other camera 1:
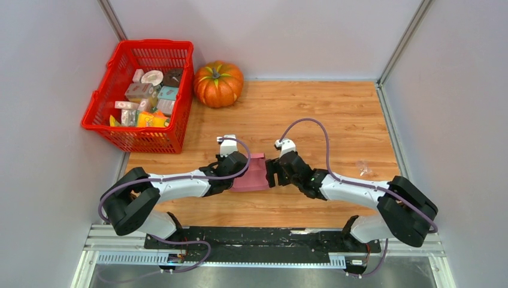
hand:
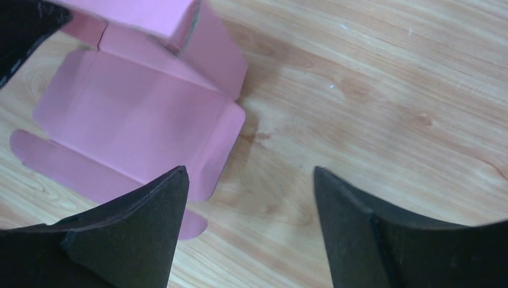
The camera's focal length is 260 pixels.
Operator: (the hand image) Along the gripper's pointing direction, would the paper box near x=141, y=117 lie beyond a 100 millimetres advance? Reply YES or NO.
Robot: NO.
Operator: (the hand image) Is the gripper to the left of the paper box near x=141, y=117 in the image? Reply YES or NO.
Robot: NO.
